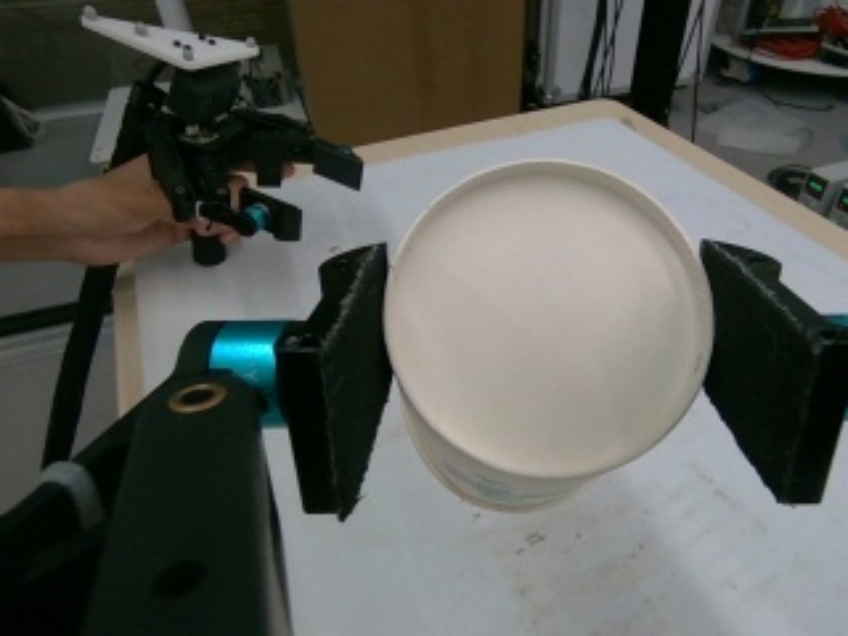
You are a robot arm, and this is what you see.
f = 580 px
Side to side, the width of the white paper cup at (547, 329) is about 55 millimeters.
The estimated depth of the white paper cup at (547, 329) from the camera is 97 millimeters.
